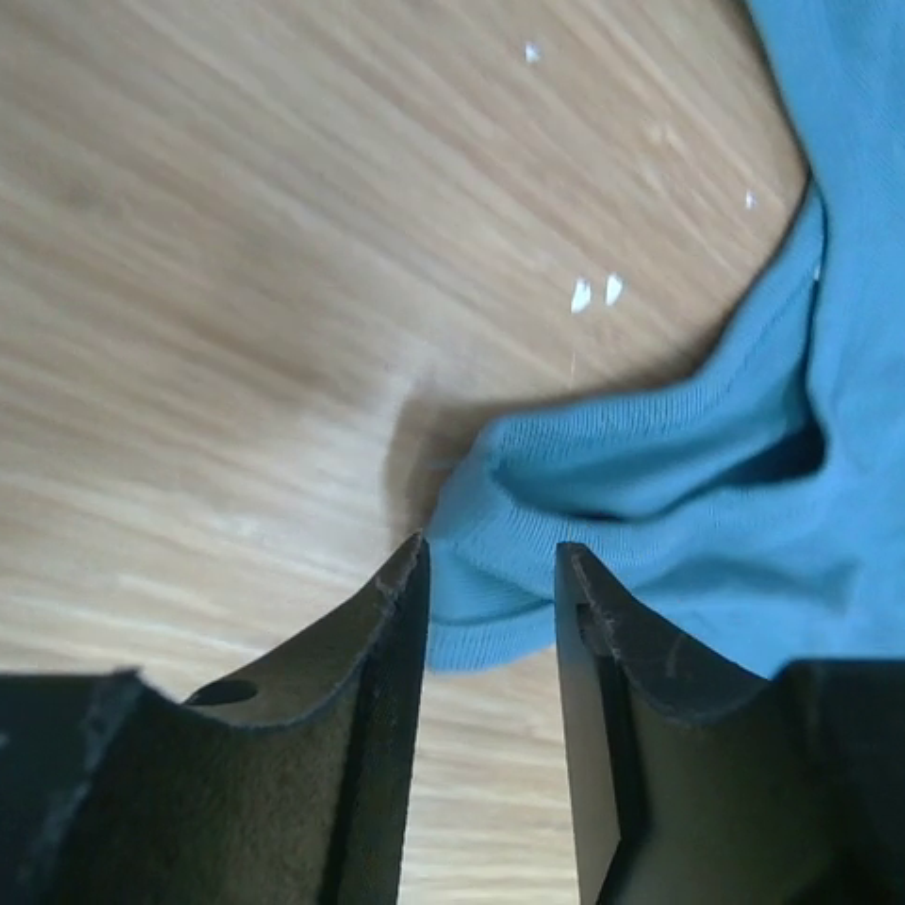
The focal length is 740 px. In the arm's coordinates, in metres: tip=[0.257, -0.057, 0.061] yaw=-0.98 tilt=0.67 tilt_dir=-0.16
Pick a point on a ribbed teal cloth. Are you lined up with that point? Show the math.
Ribbed teal cloth: at (877, 479)
Where the gripper would land, going straight down: (402, 458)
Error right in the image ~ 0.188 m
Error up in the image ~ -0.043 m
Image right, in the arm's axes = (cos(yaw), sin(yaw)) = (cos(-0.98), sin(-0.98)) = (0.557, -0.830)
Image up, in the arm's axes = (-sin(yaw), cos(yaw)) = (0.830, 0.557)
Move = error right * image right + error up * image up = 0.188 * (0.557, -0.830) + (-0.043) * (0.830, 0.557) = (0.069, -0.180) m
Target = tip + move = (0.257, -0.057) + (0.069, -0.180) = (0.326, -0.237) m
Length of the move = sqrt(0.069**2 + (-0.180)**2) = 0.193 m
Lined up (within 0.02 m)? 0.193 >= 0.02, so no
